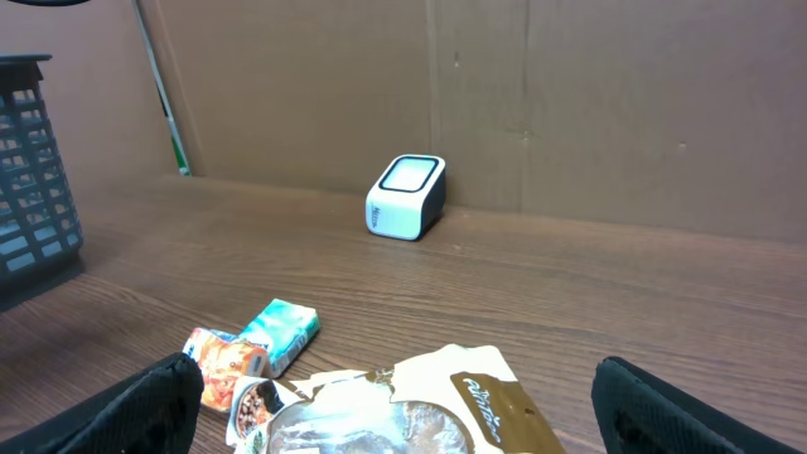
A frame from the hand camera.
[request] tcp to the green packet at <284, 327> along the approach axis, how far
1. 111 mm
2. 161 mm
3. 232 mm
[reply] 3
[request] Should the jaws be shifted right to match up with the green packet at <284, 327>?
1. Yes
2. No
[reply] 2
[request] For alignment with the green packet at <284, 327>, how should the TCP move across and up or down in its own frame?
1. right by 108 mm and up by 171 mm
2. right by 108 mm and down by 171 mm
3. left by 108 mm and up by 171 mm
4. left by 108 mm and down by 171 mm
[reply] 4
